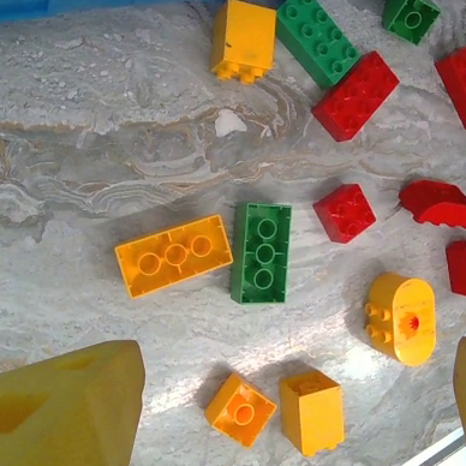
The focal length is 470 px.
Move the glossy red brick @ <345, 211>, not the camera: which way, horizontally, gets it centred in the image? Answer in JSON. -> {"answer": "left"}
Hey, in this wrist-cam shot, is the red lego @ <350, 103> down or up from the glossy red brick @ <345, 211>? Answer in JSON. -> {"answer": "up"}
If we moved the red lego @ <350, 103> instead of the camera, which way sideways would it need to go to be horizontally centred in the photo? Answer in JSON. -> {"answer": "left"}
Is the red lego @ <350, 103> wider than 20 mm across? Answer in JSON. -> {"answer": true}
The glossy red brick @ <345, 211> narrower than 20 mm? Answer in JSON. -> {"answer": false}
